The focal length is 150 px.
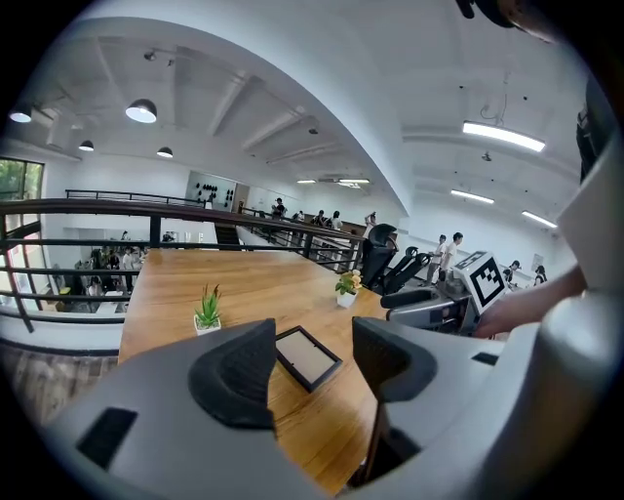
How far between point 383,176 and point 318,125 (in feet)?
7.047

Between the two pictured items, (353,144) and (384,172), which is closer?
(353,144)

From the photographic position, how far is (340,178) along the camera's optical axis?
525.2cm

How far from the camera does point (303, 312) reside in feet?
1.556

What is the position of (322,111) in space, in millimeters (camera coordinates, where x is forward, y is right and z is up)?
(1142, 101, 1350)

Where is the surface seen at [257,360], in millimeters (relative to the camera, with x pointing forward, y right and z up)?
(68, -31, -63)

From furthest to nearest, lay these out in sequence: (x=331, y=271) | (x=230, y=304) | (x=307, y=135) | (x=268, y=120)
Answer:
(x=307, y=135) > (x=268, y=120) > (x=331, y=271) > (x=230, y=304)

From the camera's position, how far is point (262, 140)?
4021 mm

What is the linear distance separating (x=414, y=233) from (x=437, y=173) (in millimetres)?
2095

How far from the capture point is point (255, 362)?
0.067 metres

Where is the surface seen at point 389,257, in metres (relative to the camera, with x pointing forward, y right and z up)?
(1.064, 0.601, -0.070)

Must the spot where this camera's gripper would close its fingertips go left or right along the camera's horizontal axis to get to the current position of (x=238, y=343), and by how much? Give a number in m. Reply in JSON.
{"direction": "left", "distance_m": 0.044}

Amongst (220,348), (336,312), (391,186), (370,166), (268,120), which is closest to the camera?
(220,348)

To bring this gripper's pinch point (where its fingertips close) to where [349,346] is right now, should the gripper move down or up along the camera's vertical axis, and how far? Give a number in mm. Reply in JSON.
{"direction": "down", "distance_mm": 218}

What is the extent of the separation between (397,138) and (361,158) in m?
1.437

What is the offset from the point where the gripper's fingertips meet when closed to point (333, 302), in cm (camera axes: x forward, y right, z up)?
(47.9, 8.3, -17.2)

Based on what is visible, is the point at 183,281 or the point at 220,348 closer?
the point at 220,348

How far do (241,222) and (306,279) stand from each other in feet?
2.020

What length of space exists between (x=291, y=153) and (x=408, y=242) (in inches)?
203.58

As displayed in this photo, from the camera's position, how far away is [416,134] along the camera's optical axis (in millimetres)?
2245

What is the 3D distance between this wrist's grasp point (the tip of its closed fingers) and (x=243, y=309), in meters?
0.382

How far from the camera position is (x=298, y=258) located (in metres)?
1.120

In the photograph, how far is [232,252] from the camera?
32.84 inches

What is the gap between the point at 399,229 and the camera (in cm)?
478.1

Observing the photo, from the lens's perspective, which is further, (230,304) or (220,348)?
(230,304)

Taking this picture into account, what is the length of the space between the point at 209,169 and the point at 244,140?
1664mm

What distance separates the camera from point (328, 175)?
5445mm
